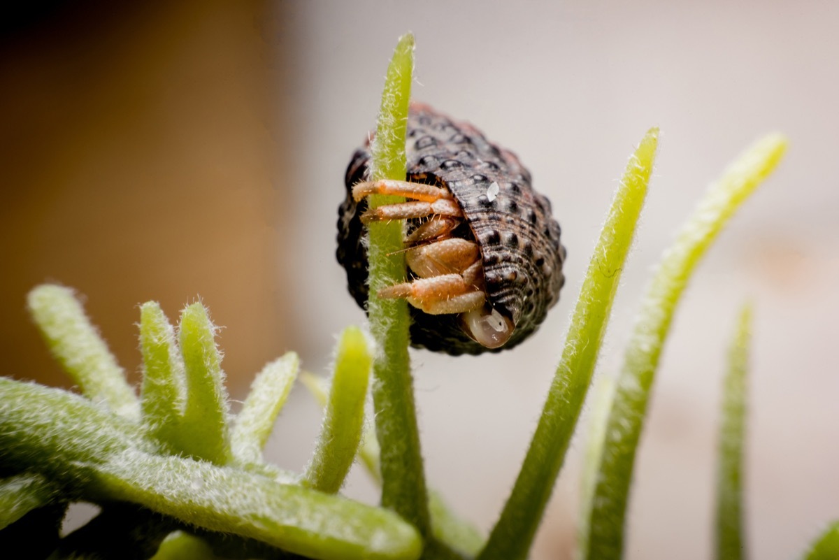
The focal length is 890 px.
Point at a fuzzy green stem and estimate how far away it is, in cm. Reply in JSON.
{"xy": [394, 312], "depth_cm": 4.0}
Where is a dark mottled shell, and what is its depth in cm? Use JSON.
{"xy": [486, 221], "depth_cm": 4.8}
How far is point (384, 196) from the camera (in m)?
0.04
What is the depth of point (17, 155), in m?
0.07
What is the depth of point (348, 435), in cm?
3.6
